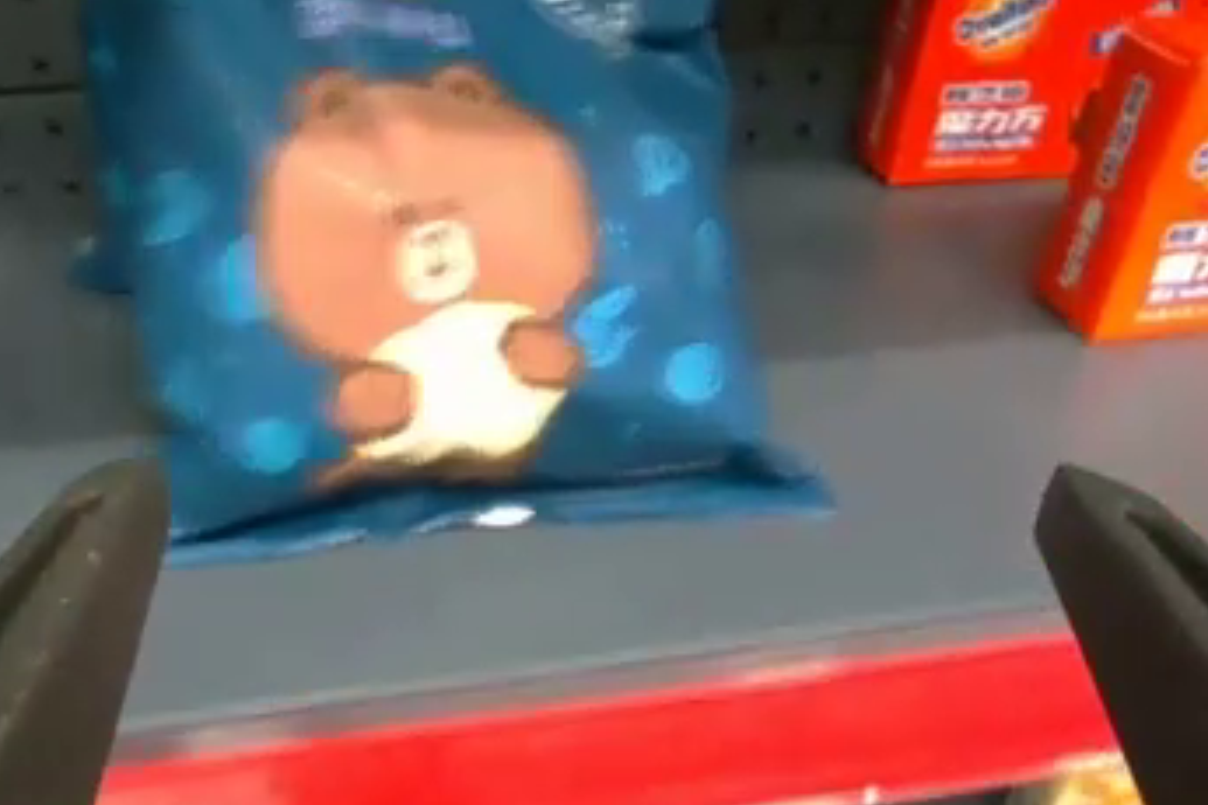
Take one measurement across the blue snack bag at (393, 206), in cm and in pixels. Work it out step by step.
Actual size ≈ 16.3 cm
Edge pixels: (112, 231), (719, 179)
Apparent size = √((719 − 112)² + (231 − 179)²) = 609 px
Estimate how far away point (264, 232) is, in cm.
27.5
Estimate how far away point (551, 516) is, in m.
0.327
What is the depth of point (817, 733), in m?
0.300
